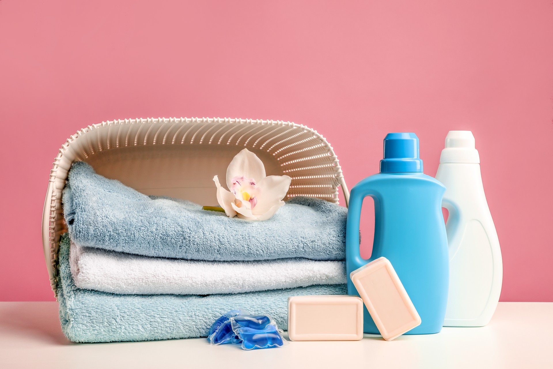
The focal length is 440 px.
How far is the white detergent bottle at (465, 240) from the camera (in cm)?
61.8
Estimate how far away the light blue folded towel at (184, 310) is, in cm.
54.2
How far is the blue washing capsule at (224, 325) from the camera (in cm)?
54.4
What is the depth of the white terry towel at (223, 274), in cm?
55.5
